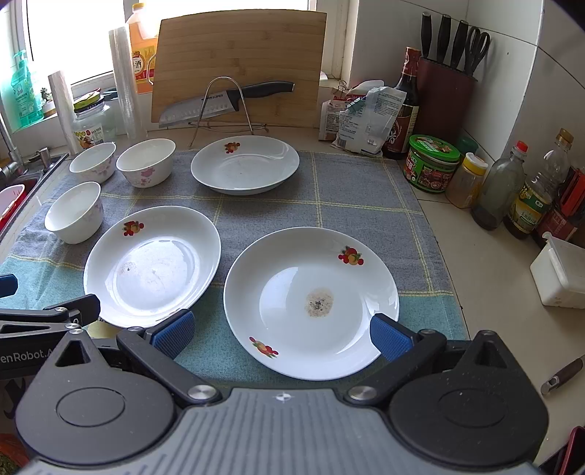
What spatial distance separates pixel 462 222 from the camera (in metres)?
0.408

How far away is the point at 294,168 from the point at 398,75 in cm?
36.0

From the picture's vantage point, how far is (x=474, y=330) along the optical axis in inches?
10.83

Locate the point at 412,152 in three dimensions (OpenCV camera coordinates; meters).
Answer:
(0.238, -0.183, 0.442)

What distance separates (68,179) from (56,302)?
34.5 cm

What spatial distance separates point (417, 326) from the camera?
0.282m

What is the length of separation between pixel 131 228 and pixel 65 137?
0.485m

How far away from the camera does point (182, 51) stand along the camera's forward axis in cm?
42.7

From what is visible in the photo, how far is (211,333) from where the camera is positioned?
27.1 centimetres

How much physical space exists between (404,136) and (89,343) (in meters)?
0.580

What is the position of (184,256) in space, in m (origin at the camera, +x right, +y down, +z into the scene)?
(-0.126, 0.008, 0.329)

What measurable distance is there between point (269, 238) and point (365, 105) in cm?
34.9

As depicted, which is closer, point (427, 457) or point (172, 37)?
point (427, 457)

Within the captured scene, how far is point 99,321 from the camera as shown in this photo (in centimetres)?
26.6

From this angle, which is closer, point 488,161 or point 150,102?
point 488,161

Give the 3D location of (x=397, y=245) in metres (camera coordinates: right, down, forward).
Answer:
(0.160, -0.007, 0.363)

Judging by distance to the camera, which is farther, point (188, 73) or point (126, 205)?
point (188, 73)

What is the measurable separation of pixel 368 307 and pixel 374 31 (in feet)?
1.810

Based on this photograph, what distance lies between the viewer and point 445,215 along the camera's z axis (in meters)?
0.416

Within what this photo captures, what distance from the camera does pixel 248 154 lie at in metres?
0.490

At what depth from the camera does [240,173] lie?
45.3 centimetres

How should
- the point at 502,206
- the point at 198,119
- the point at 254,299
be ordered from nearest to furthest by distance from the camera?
the point at 254,299 → the point at 502,206 → the point at 198,119

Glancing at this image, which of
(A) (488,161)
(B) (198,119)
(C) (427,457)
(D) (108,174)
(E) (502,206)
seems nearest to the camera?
(C) (427,457)
